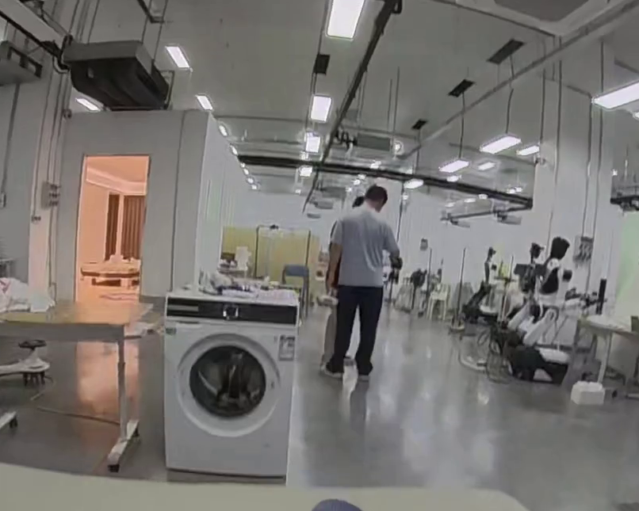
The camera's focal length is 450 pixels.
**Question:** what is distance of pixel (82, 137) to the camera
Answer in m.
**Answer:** 6.52

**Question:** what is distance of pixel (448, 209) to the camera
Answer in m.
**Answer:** 8.04

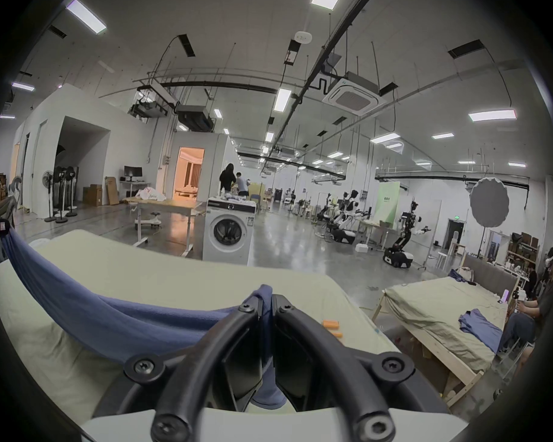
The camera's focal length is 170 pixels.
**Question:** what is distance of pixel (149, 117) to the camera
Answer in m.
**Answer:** 4.73

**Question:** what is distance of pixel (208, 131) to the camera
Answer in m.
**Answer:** 6.12

